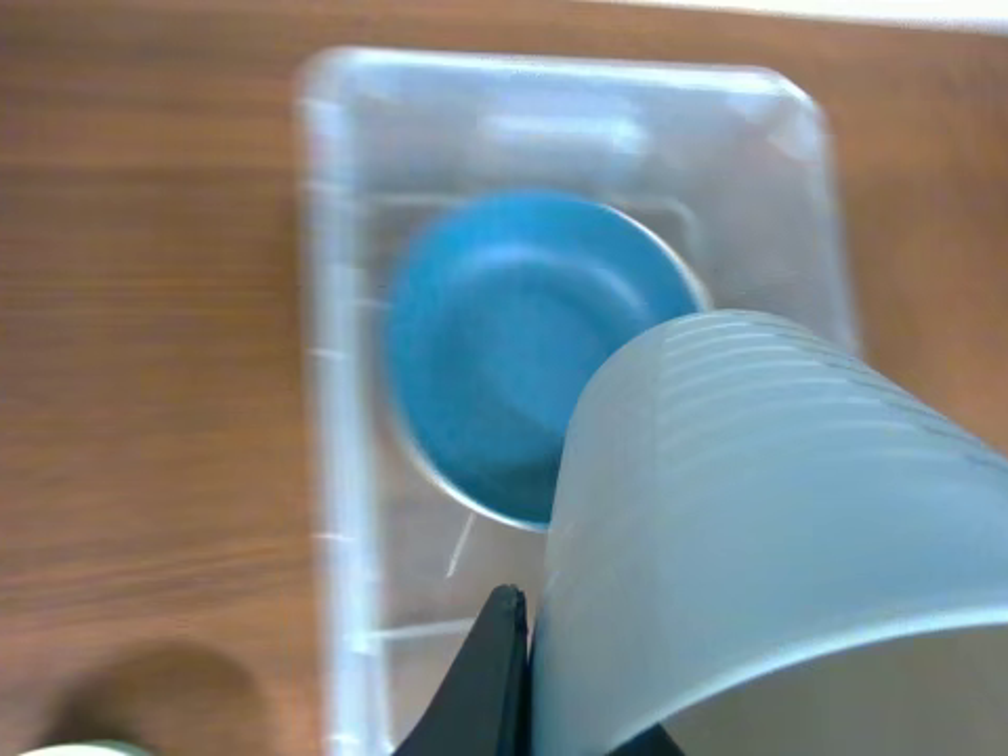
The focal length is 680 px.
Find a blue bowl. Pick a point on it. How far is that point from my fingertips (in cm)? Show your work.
Where the fingertips would meet: pixel (539, 621), depth ≈ 9.5 cm
Blue bowl: pixel (536, 280), depth ≈ 44.5 cm
Ahead = object depth - fingertip depth = 44.5 - 9.5 = 35.0 cm
Right of the fingertips ≈ -0.6 cm
Down from the fingertips ≈ -9.8 cm
Total distance = √(ahead² + right² + down²) = √(35.0² + (-0.6)² + (-9.8)²) = 36.4 cm
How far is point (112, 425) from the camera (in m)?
0.402
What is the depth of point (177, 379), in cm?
41.5
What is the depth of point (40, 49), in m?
0.436
